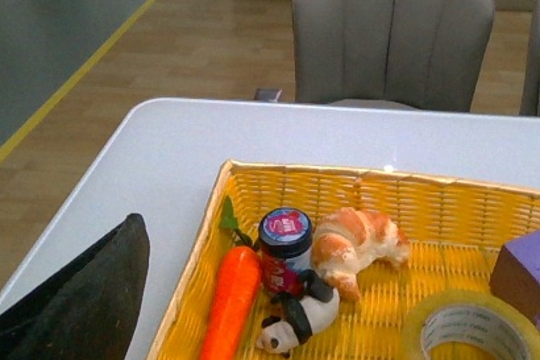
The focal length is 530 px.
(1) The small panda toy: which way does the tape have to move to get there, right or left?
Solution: left
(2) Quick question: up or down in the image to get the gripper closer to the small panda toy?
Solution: down
